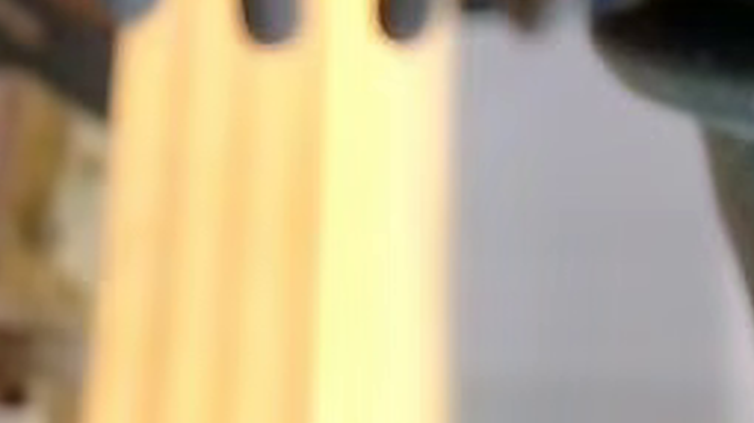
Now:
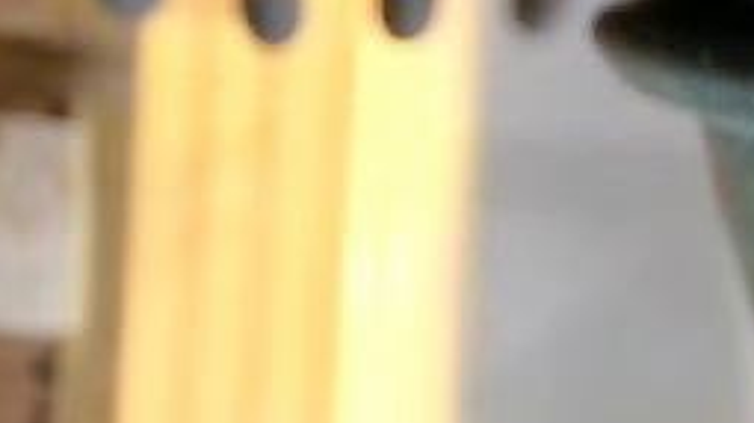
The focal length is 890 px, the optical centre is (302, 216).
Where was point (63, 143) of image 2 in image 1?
out of view
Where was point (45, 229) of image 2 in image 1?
out of view
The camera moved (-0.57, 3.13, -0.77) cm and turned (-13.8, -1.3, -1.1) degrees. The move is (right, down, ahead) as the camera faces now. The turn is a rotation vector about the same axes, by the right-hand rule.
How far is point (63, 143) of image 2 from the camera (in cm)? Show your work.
Match in image 1: out of view, so can't triangulate
Depth ≈ 44.0 cm
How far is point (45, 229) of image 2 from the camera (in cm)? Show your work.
Match in image 1: out of view, so can't triangulate
Depth ≈ 44.0 cm
